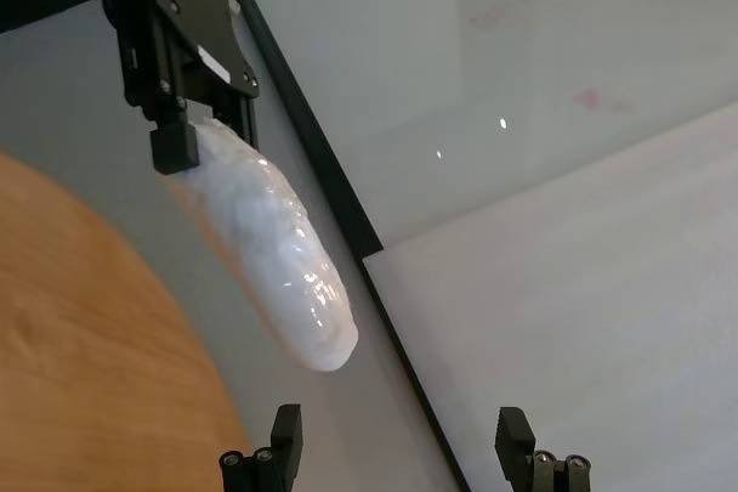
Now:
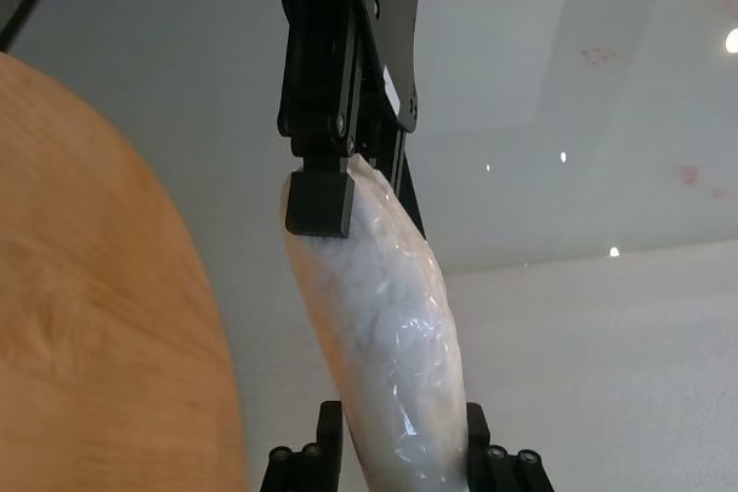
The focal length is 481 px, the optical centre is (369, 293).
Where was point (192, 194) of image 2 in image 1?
[150, 240]
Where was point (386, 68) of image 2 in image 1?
[201, 47]
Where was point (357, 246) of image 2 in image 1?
[207, 167]
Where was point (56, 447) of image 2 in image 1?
[58, 428]
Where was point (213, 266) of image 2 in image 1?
[184, 297]
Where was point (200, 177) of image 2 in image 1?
[154, 223]
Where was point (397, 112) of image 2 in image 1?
[228, 80]
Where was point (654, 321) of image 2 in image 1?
[584, 231]
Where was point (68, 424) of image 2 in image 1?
[64, 411]
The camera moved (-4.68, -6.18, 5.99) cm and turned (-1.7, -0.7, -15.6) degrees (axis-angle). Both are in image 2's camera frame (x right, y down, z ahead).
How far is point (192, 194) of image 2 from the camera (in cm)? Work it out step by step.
Same point in image 1: (150, 240)
Lens distortion: small
With the camera's turn undone = (150, 240) rotated by (1.7, 0.7, 15.6) degrees = (180, 170)
Disparity in y = 170 - 194 = -24 px
Pixels from centre = 170 - 293 = -123 px
Depth = (focal length * move down - pixels from centre * move ahead) / disparity = (481 * (-6.18) - (-123) * 5.99) / (-24) = (-2972.58 - (-736.77)) / (-24) = -2235.81 / (-24) = 93.2 cm
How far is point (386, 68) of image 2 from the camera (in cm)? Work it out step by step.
Same point in image 1: (201, 47)
Lens distortion: small
With the camera's turn undone = (201, 47) rotated by (1.7, 0.7, 15.6) degrees = (280, -6)
Disparity in x = 280 - 386 = -106 px
Pixels from centre = 280 - 369 = -89 px
Depth = (focal length * move right - pixels from centre * move ahead) / disparity = (481 * (-4.68) - (-89) * 5.99) / (-106) = (-2251.08 - (-533.11)) / (-106) = -1717.97 / (-106) = 16.2 cm
